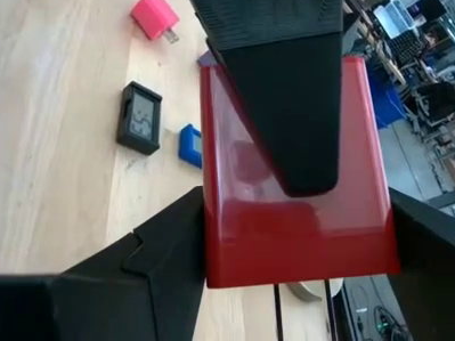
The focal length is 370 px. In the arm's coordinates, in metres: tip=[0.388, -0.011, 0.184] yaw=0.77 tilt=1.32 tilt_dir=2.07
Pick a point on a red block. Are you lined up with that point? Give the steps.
Red block: pixel (283, 238)
Going straight down, the gripper lands at: (292, 198)
Error right in the image ≈ -0.013 m
Error up in the image ≈ -0.022 m
Image right, in the arm's axes = (cos(yaw), sin(yaw)) = (cos(0.77), sin(0.77)) = (0.718, 0.696)
Image up, in the arm's axes = (-sin(yaw), cos(yaw)) = (-0.696, 0.718)
Move = error right * image right + error up * image up = -0.013 * (0.718, 0.696) + (-0.022) * (-0.696, 0.718) = (0.006, -0.025) m
Target = tip + move = (0.388, -0.011) + (0.006, -0.025) = (0.394, -0.036) m
Distance to move = sqrt(0.006^2 + (-0.025)^2) = 0.026 m
Lined up (within 0.02 m)? 0.026 >= 0.02, so no
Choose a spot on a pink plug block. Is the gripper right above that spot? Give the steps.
Pink plug block: pixel (154, 15)
Going straight down, the gripper lands at: (292, 198)
Error right in the image ≈ -0.028 m
Error up in the image ≈ 0.311 m
Image right, in the arm's axes = (cos(yaw), sin(yaw)) = (cos(0.77), sin(0.77)) = (0.718, 0.696)
Image up, in the arm's axes = (-sin(yaw), cos(yaw)) = (-0.696, 0.718)
Move = error right * image right + error up * image up = -0.028 * (0.718, 0.696) + 0.311 * (-0.696, 0.718) = (-0.237, 0.204) m
Target = tip + move = (0.388, -0.011) + (-0.237, 0.204) = (0.151, 0.193) m
Distance to move = sqrt((-0.237)^2 + 0.204^2) = 0.313 m
Lined up (within 0.02 m)? 0.313 >= 0.02, so no
